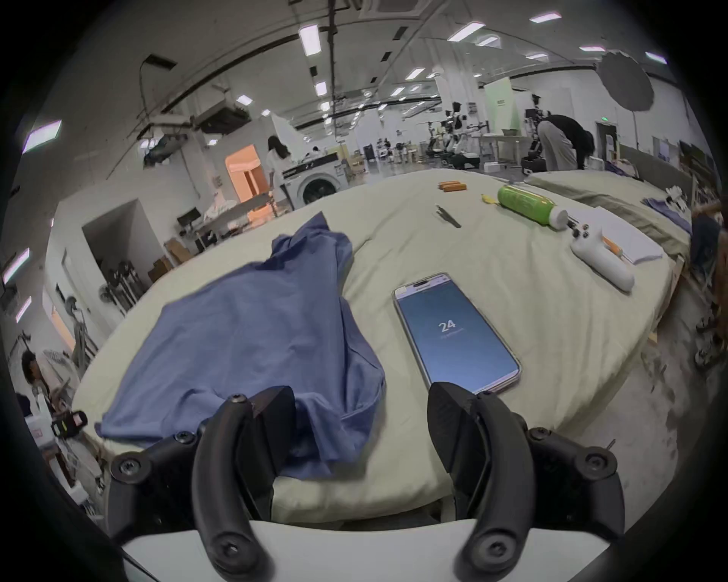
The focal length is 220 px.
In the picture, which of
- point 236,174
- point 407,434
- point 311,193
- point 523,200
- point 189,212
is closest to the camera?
point 407,434

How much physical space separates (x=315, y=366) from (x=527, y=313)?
8.32 inches

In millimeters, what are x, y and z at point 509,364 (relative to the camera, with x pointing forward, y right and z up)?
(137, 113, -57)

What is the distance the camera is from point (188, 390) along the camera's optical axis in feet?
0.658

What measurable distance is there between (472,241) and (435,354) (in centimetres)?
22.0

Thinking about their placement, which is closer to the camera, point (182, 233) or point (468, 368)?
point (468, 368)

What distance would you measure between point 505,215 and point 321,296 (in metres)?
0.378

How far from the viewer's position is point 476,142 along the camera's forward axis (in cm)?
395.3

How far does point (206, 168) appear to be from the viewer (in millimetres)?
4783

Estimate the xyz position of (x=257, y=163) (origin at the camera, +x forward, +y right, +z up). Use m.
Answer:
(5.511, -3.396, 4.073)

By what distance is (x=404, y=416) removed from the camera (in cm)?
14.4

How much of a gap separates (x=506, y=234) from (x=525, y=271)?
10.8cm

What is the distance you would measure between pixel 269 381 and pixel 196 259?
3.987 ft

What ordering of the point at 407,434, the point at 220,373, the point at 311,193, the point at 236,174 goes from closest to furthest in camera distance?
the point at 407,434 < the point at 220,373 < the point at 311,193 < the point at 236,174

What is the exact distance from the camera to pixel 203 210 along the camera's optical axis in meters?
5.231

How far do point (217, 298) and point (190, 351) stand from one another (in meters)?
0.131

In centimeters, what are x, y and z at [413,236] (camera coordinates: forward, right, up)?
(37.6, 8.9, 10.0)

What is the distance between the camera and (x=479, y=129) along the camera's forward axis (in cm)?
336.6

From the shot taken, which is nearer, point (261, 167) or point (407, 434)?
point (407, 434)

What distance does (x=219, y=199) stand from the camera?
17.771 feet

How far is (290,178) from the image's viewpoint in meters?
1.860

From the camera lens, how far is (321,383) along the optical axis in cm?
16.8

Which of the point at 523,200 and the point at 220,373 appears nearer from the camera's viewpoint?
the point at 220,373
